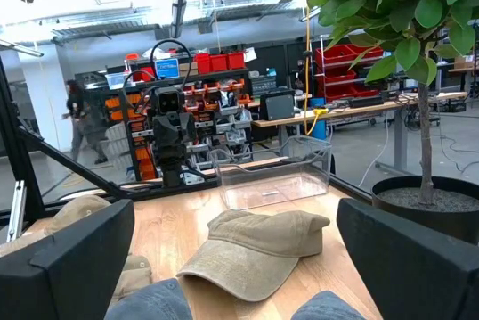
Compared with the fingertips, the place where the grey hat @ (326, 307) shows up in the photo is lower.
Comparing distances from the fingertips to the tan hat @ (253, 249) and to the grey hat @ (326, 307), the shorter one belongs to the grey hat.
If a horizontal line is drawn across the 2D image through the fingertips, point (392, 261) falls below it.
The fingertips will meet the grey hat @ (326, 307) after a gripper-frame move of 9.5 cm right, 15.5 cm down and 9.8 cm forward.
